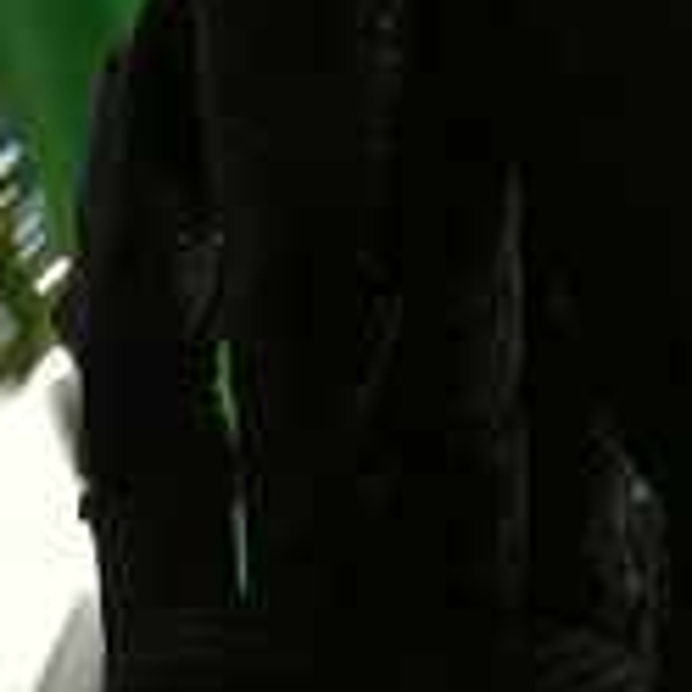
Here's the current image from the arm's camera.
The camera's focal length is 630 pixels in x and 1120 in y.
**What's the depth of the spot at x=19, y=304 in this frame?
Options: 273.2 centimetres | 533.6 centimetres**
273.2 centimetres

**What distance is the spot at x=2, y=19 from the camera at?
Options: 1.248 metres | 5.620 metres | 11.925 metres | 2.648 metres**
1.248 metres

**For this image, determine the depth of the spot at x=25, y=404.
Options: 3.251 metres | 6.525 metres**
3.251 metres

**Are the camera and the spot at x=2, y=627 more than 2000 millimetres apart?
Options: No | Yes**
Yes

